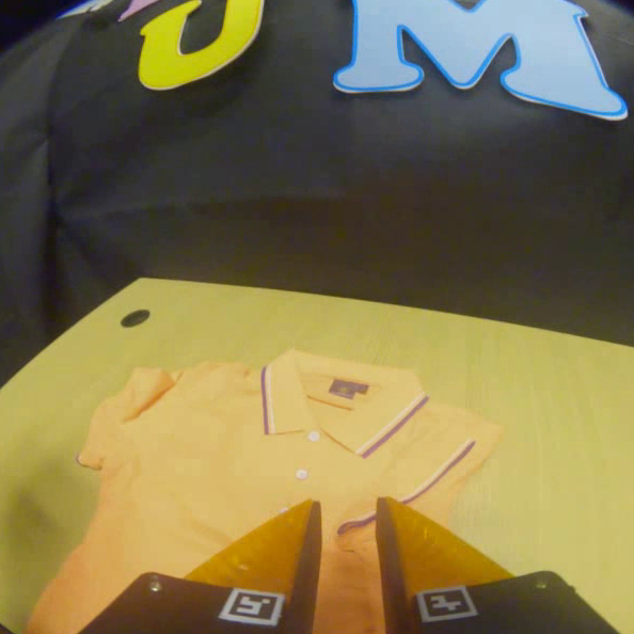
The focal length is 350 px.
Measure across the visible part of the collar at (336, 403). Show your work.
Real size: about 15.6 cm
Edge pixels: (262, 390), (411, 417)
Apparent size = sqrt((411 - 262)^2 + (417 - 390)^2) = 151 px
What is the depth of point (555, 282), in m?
0.42
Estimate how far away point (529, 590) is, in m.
0.06
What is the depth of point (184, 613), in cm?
5.8
